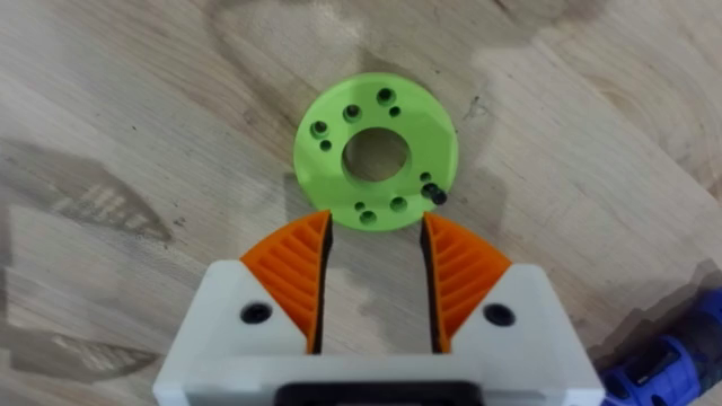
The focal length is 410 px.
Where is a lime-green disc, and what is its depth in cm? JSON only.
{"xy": [375, 206], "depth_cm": 23.9}
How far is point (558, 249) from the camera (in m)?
0.273
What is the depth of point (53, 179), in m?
0.247
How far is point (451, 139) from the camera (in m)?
0.226
